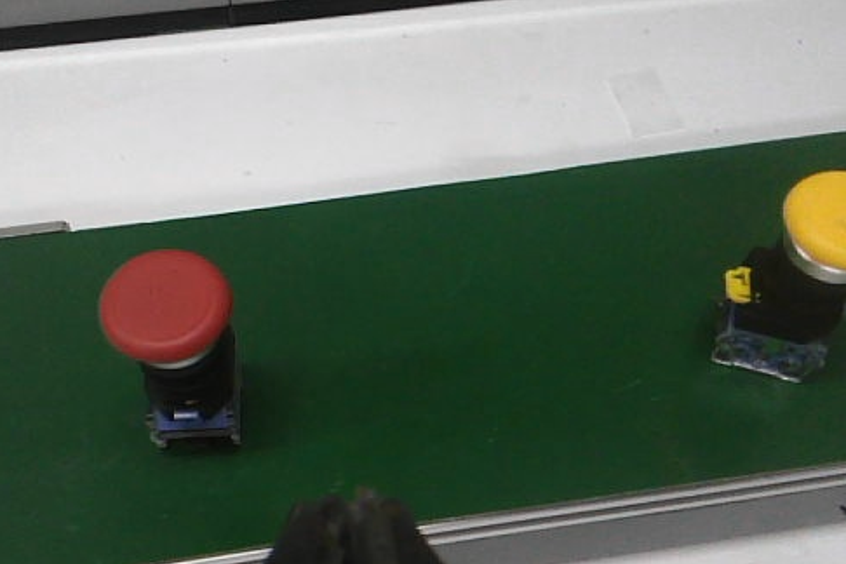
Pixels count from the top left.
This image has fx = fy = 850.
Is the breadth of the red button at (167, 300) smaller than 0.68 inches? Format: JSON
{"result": false}
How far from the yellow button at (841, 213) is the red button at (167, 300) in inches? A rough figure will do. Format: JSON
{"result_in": 8}
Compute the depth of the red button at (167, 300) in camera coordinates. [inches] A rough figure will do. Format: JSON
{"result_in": 10}
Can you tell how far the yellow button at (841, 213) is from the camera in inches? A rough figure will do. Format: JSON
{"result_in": 10}
